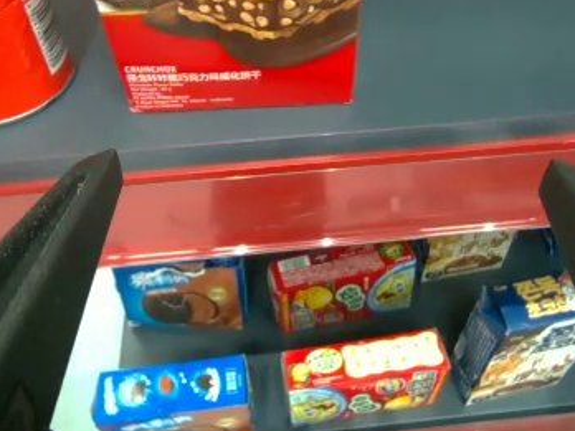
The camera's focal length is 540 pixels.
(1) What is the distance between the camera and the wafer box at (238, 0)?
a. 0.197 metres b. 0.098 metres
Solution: a.
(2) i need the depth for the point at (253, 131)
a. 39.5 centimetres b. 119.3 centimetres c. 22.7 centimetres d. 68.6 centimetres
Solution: c.
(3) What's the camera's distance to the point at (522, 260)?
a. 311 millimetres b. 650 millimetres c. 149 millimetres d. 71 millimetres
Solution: b.
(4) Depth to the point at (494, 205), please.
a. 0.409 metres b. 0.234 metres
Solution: b.
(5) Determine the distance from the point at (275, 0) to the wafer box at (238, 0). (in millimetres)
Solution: 13 millimetres
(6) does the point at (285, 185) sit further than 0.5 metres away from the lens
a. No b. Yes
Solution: a.
